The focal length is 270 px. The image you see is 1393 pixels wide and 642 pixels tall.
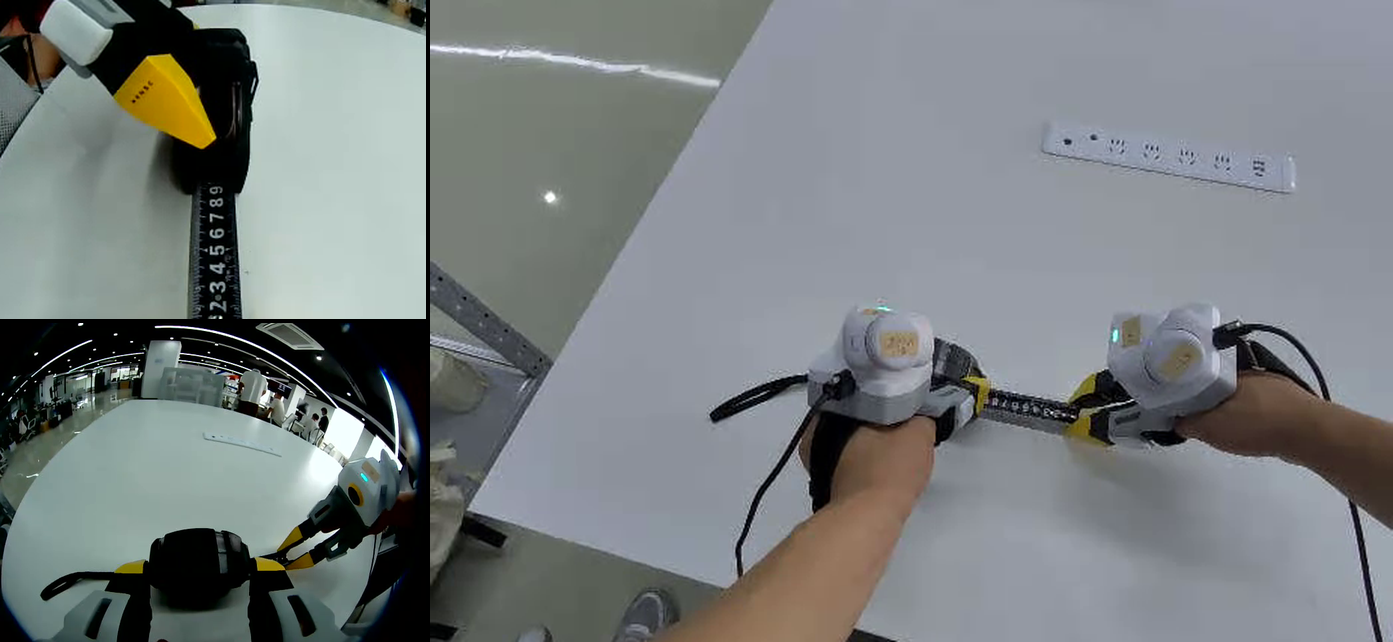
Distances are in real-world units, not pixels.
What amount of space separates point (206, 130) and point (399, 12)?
473.7 cm

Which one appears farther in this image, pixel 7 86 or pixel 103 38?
pixel 7 86

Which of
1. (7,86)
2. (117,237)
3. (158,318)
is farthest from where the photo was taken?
(7,86)

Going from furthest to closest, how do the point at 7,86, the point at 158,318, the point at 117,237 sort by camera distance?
the point at 7,86
the point at 117,237
the point at 158,318

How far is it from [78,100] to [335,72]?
0.275 metres

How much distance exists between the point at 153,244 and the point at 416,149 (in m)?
0.221

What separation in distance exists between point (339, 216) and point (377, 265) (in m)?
0.039

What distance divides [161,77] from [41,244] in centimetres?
13.3

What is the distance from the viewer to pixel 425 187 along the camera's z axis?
0.162m

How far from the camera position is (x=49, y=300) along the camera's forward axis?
0.404 ft

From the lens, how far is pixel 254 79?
0.146 metres

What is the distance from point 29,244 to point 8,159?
11.2 cm

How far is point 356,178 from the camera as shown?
0.561 ft

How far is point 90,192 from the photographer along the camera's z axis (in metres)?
0.175

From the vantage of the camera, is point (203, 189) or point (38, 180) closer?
point (203, 189)

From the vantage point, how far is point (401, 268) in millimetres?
124

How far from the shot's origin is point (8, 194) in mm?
180

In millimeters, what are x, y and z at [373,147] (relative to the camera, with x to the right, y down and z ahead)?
(127, -14, 191)

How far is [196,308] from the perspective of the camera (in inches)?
4.17

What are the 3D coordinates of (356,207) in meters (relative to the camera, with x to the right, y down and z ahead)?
(0.091, 0.028, 0.155)

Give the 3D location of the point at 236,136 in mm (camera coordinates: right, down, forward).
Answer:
(12, -12, 144)

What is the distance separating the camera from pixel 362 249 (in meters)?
0.135
